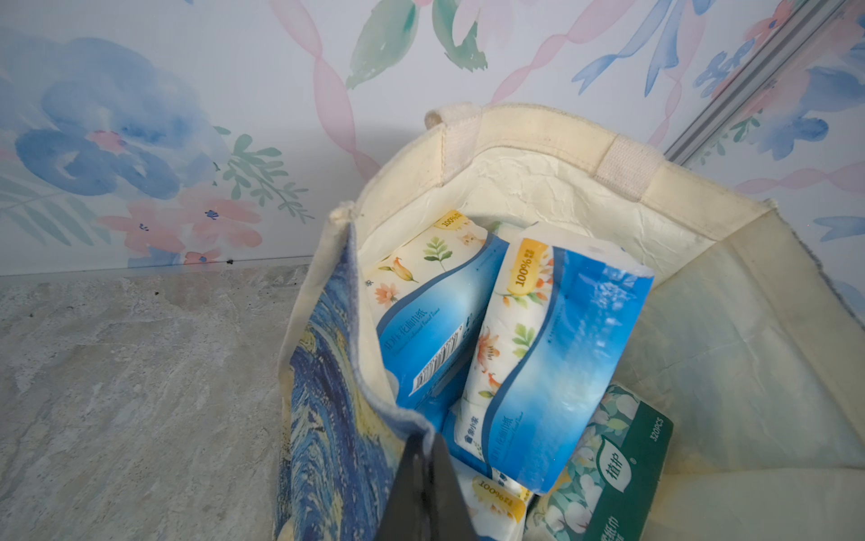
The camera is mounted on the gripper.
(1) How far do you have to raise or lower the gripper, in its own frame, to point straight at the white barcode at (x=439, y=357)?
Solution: down 1.2 in
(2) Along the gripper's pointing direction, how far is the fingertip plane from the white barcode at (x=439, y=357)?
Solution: roughly 2.9 in
